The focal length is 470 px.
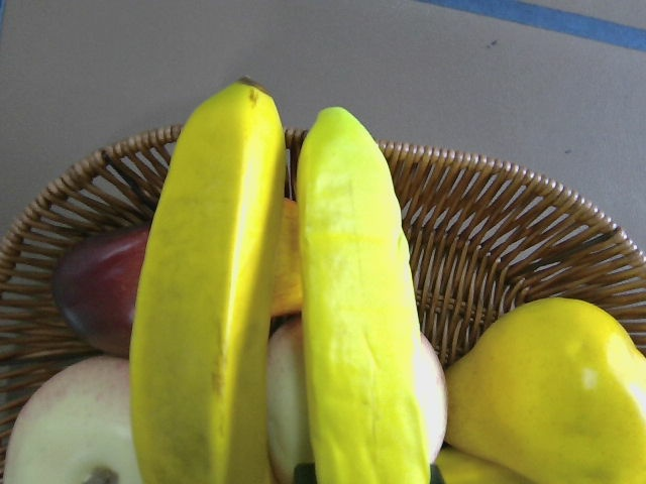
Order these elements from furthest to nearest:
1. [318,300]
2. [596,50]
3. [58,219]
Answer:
[596,50]
[58,219]
[318,300]

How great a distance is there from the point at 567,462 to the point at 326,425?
106mm

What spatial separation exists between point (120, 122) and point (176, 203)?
0.116 meters

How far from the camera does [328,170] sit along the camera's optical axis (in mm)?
130

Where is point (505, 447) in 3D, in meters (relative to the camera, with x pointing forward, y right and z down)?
(0.181, 0.070, 0.080)

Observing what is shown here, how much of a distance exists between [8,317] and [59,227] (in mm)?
46

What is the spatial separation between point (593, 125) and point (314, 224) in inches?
7.05

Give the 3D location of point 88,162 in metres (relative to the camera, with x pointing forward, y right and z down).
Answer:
(0.190, -0.096, -0.032)

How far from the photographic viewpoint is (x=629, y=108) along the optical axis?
22.9cm

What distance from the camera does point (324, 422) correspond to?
0.112 meters

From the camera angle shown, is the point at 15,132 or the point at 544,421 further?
the point at 15,132

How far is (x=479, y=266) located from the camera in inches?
9.02

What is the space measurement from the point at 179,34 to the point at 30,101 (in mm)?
82

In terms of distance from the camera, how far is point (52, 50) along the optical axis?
0.231 m

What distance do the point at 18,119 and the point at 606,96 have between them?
0.293m

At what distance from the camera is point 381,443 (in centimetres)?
10.8

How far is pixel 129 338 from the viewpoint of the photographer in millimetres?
181

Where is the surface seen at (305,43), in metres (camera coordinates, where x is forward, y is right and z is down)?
(0.229, -0.009, -0.097)

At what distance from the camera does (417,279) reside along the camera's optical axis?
22.8 cm

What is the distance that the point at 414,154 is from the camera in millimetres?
187

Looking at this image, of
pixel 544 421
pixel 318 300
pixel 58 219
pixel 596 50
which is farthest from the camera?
pixel 596 50

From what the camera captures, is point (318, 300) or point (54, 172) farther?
point (54, 172)

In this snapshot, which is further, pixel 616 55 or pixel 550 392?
pixel 616 55
